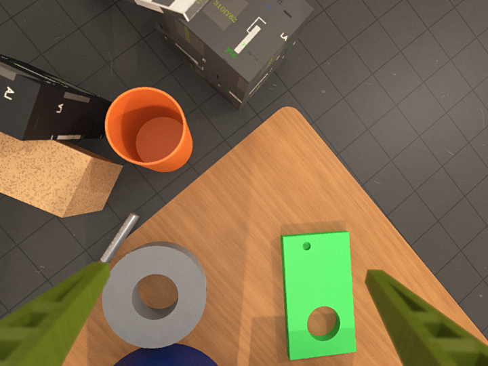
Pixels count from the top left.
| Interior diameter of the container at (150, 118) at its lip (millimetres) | 41 |
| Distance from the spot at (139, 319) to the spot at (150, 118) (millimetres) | 145 |
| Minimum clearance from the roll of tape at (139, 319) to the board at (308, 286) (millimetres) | 61 |
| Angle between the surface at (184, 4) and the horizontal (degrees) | 38 |
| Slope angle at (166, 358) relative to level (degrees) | 88 |
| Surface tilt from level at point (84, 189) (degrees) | 90 |
